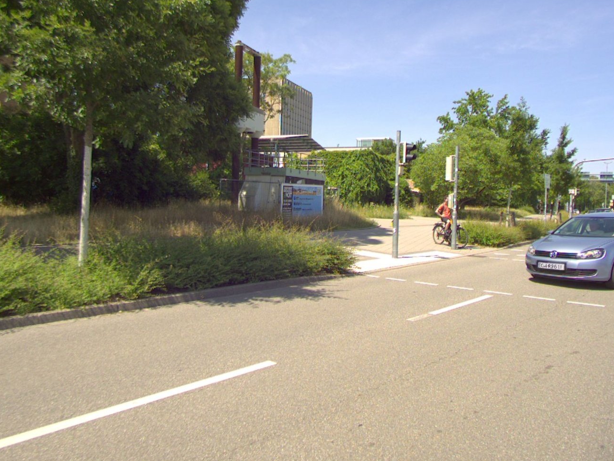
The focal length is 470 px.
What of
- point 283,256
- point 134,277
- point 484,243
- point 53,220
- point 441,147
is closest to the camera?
point 134,277

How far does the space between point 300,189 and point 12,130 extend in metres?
13.2

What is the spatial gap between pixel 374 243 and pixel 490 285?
292 inches

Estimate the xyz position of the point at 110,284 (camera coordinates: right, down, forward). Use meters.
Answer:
(-2.82, 0.75, 6.76)

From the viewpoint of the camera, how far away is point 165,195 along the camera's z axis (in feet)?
96.7

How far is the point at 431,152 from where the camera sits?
4119cm

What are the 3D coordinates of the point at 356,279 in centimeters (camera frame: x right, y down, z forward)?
(101, 95, 966)

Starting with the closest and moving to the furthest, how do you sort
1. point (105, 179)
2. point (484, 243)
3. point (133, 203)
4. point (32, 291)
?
1. point (32, 291)
2. point (484, 243)
3. point (105, 179)
4. point (133, 203)

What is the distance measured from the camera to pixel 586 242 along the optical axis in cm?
943

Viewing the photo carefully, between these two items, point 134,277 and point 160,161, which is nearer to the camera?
point 134,277

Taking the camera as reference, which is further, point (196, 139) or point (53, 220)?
point (196, 139)

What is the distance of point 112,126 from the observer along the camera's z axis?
721 centimetres

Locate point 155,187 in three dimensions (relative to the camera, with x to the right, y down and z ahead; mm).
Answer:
(-8300, -2236, 25448)

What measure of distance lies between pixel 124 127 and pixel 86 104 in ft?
2.09

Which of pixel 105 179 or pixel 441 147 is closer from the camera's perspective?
pixel 105 179

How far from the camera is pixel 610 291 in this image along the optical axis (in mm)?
8860

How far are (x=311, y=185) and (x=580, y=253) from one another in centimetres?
1576

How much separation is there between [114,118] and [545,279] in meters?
8.90

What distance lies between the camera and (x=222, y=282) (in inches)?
326

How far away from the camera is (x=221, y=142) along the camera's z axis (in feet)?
55.6

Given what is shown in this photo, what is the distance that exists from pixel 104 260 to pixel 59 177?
1761 cm

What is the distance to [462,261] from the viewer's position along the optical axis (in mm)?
13223

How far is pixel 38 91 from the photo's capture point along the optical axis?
678 centimetres
